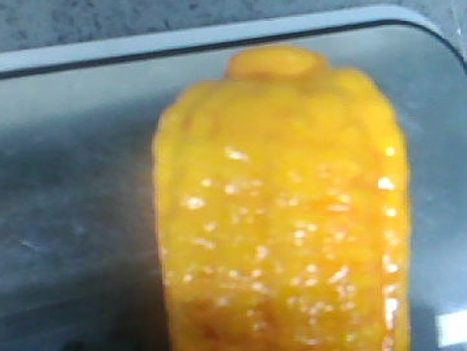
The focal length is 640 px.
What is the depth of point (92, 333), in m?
0.127
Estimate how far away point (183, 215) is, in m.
0.097
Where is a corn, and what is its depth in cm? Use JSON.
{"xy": [281, 174], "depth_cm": 9.5}
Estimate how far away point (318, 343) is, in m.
0.098
